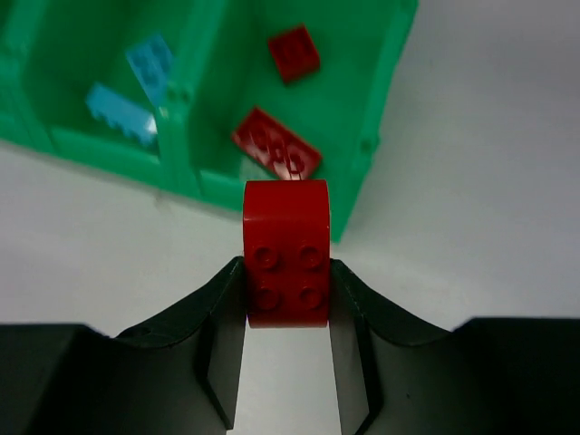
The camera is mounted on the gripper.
**In this wrist photo, which way must the tray at [381, 109] be shifted sideways to sit at the horizontal centre?**
left

**Relative to where the tray at [381, 109] is in the frame, is the red brick at [285, 227] up or down?**
down

**Which horizontal direction in the frame leads the red brick at [285, 227] to the tray at [381, 109]?**
right

